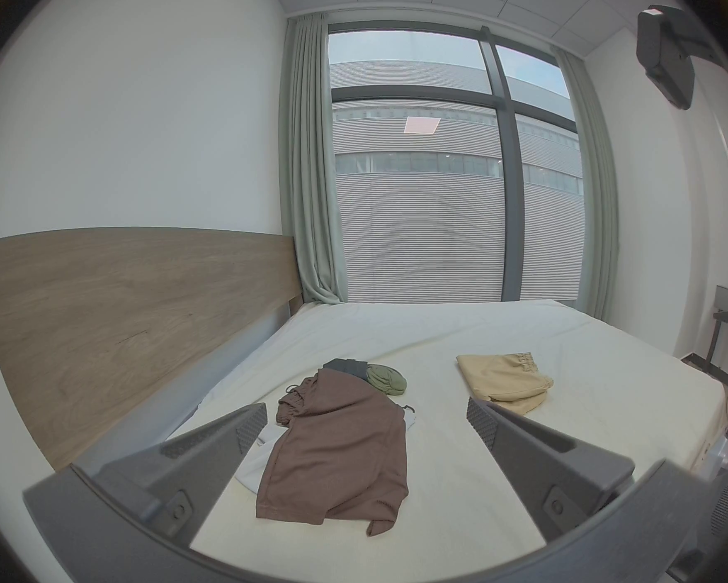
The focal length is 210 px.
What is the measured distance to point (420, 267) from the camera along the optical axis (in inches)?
61.83

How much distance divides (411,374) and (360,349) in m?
0.242

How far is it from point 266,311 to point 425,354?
2.415ft

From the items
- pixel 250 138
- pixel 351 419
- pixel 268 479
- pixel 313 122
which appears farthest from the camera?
pixel 313 122

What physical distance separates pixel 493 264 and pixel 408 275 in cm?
71.4

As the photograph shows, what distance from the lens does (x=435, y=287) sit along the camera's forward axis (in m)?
1.596

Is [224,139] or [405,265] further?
[405,265]

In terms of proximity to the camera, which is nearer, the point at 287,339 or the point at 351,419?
the point at 351,419

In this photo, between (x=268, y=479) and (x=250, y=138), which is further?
(x=250, y=138)

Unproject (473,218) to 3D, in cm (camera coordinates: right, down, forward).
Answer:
(83.6, -55.8, 149.5)

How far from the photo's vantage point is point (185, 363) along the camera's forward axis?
0.464m

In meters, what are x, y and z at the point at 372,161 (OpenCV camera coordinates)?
(0.059, -0.952, 1.434)

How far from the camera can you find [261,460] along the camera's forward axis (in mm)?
285

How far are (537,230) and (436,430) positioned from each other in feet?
5.748

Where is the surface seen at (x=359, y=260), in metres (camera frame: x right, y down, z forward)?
(-0.035, -0.225, 1.561)

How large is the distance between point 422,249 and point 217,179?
1.331m

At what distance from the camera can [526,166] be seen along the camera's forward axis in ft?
4.322

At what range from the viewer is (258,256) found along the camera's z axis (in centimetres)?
93.9

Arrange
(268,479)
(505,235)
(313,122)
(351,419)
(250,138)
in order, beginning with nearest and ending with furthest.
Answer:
(268,479) → (351,419) → (250,138) → (313,122) → (505,235)

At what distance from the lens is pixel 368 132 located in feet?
4.545

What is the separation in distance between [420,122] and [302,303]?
161.4 centimetres

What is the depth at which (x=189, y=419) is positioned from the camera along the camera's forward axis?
391mm

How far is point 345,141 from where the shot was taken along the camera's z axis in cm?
140.3
